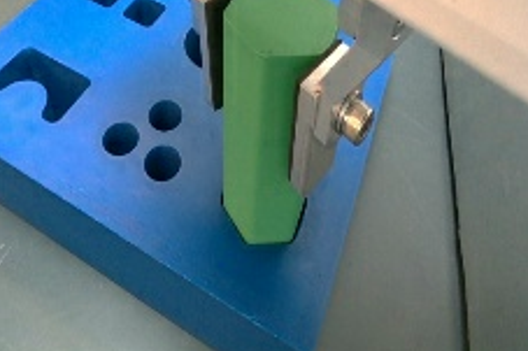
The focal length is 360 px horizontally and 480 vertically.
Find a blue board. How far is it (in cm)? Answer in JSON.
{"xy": [87, 115], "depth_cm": 19.5}
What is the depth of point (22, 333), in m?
0.190
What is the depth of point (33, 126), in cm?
18.9
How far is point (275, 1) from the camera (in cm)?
12.4
